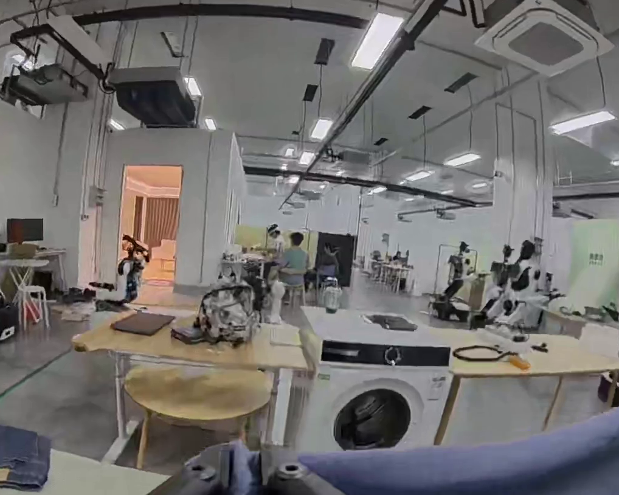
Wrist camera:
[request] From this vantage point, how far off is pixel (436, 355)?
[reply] 134.2 centimeters
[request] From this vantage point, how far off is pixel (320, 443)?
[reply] 128.9 centimeters
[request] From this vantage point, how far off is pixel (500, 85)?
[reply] 628.4 centimeters
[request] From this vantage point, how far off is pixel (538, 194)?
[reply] 596.9 centimeters
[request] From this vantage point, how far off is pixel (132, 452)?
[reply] 137.9 centimeters
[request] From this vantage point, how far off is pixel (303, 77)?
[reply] 782.7 centimeters
